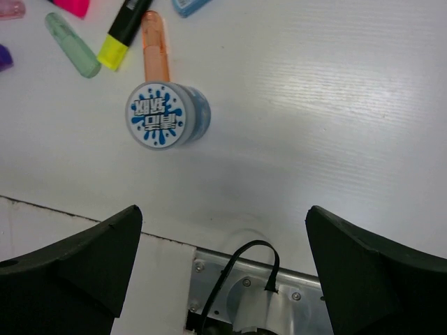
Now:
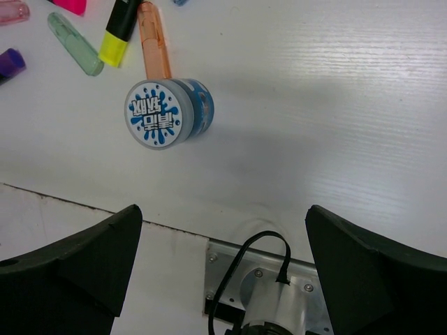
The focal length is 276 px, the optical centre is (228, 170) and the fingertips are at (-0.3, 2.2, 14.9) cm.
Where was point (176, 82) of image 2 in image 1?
[179, 86]
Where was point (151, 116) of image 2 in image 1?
[153, 116]
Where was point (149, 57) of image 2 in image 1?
[149, 63]
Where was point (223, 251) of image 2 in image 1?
[211, 260]
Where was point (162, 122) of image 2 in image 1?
[165, 122]
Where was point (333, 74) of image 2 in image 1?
[324, 90]
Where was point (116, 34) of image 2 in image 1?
[119, 38]
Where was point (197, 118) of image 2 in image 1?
[197, 122]
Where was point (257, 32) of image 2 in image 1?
[257, 48]
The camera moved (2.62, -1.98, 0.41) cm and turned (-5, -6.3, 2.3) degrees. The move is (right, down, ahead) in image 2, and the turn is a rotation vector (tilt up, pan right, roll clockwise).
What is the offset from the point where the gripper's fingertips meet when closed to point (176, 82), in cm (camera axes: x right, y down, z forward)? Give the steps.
Match in image 1: (179, 86)
Lens distortion: small
Corrected for the turn = (179, 86) rotated by (5, 6.3, -2.3) degrees = (205, 62)
Shift in x = 205 - 176 = 29 px
Pixels from centre = 205 - 228 = -23 px
Depth = (focal length * move right - pixels from centre * move ahead) / shift = (276 * 2.62 - (-23) * 0.41) / 29 = (723.12 - (-9.43)) / 29 = 732.55 / 29 = 25.3 cm
Right of the camera = (x - centre x) * depth / focal length = (176 - 228) * 25.3 / 276 = -4.8 cm
Down from the camera = (y - centre y) * depth / focal length = (82 - 170) * 25.3 / 276 = -8.1 cm
Offset = (right, down, depth) - fingertips = (-4.8, -8.1, 25.3) - (-0.3, 2.2, 14.9) = (-4.5, -10.3, 10.4) cm
Between the fingers? no
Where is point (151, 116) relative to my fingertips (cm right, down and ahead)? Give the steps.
Match in image 1: (153, 116)
Lens distortion: small
Corrected for the turn = (153, 116) rotated by (5, 6.3, -2.3) degrees = (181, 95)
Shift in x = 181 - 151 = 30 px
Pixels from centre = 181 - 228 = -47 px
Depth = (focal length * move right - pixels from centre * move ahead) / shift = (276 * 2.62 - (-47) * 0.41) / 30 = (723.12 - (-19.27)) / 30 = 742.39 / 30 = 24.7 cm
Right of the camera = (x - centre x) * depth / focal length = (151 - 228) * 24.7 / 276 = -6.9 cm
Down from the camera = (y - centre y) * depth / focal length = (116 - 170) * 24.7 / 276 = -4.8 cm
Offset = (right, down, depth) - fingertips = (-6.9, -4.8, 24.7) - (-0.3, 2.2, 14.9) = (-6.6, -7.0, 9.8) cm
Between the fingers? no
